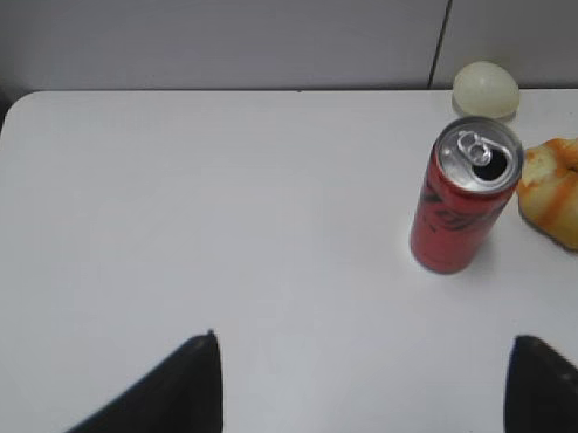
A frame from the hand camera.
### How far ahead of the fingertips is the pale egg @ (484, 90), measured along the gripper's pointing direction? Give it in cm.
~40.4 cm

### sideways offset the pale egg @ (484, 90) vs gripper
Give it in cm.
11.0 cm to the right

